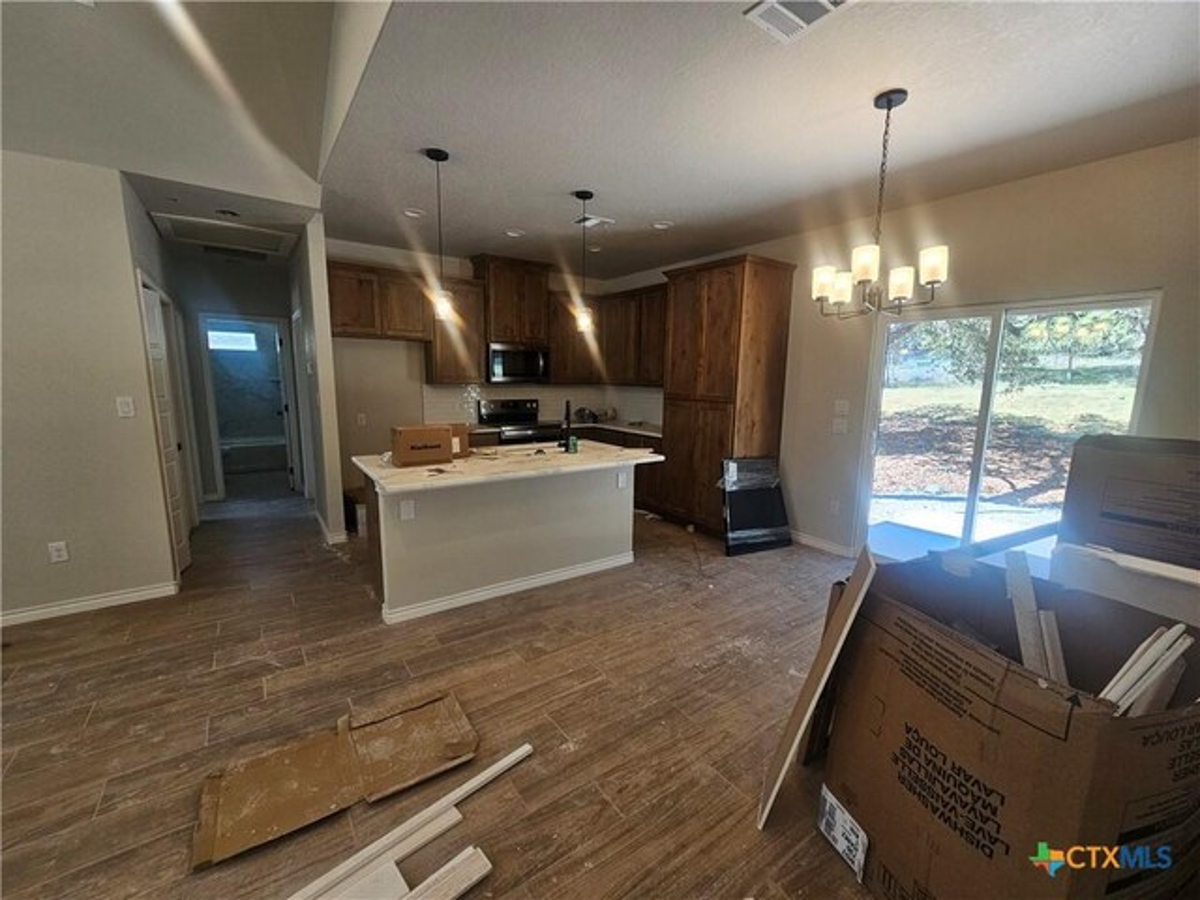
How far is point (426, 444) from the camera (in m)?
3.037
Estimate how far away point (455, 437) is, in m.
3.289
